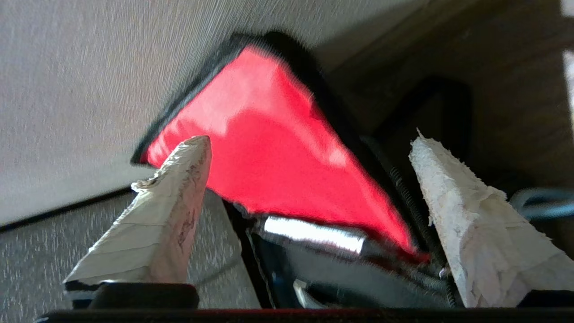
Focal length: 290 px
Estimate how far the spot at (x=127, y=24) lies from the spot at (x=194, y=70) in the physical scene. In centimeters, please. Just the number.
7.7
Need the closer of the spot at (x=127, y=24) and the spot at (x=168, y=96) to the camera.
spot at (x=127, y=24)
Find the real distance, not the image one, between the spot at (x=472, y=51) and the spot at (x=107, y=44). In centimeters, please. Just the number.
28.6
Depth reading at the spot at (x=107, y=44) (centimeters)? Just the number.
15.5
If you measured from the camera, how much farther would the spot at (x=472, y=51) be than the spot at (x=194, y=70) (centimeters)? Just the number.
3.5
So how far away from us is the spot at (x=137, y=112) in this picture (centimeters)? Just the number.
26.5
